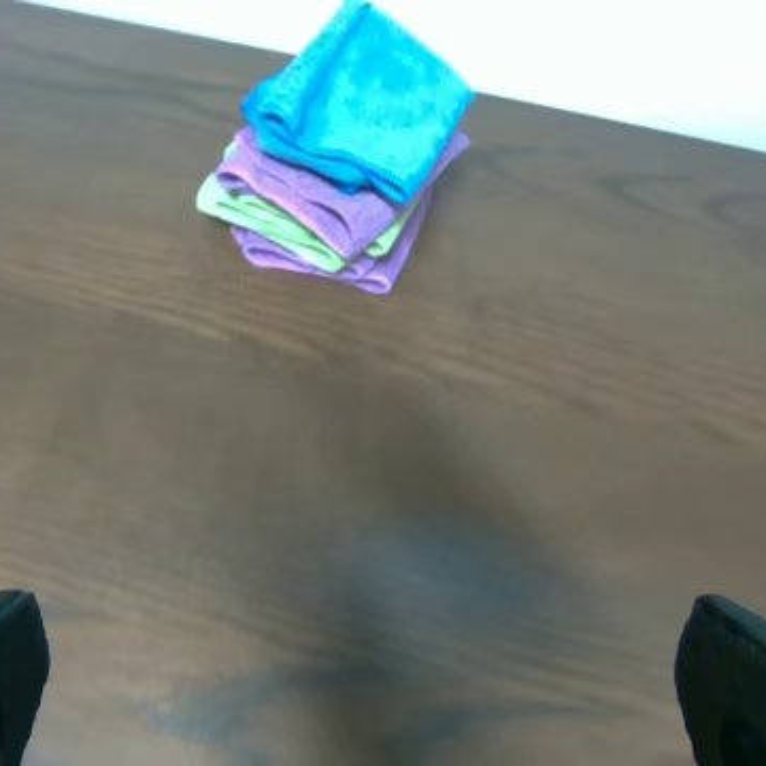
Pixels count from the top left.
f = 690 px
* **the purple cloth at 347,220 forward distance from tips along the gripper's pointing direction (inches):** 13.6
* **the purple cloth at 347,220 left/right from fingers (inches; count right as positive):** -0.2
